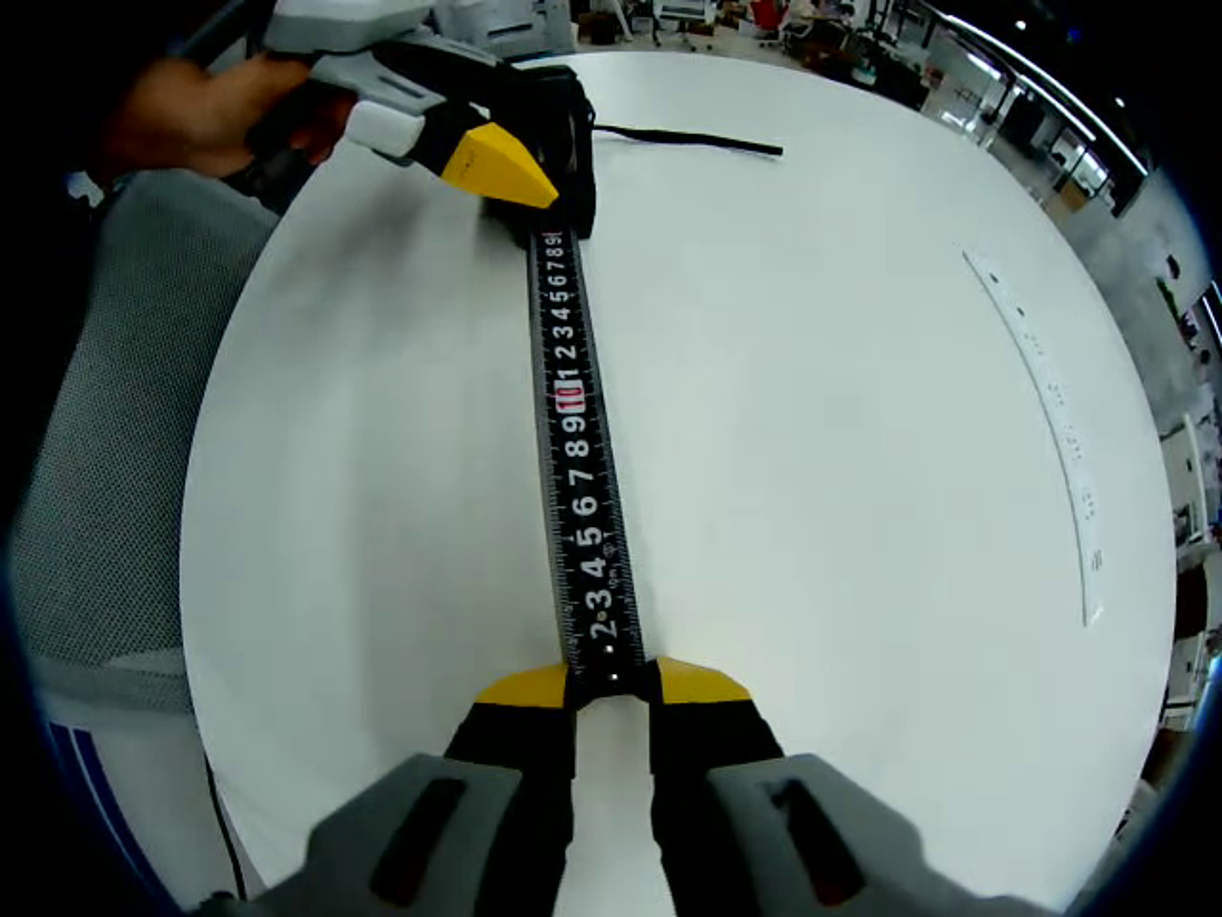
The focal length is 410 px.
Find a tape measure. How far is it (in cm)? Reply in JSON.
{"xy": [587, 543], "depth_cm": 11.8}
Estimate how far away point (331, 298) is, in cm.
17.9
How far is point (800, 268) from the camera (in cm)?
17.6
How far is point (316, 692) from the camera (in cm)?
11.9
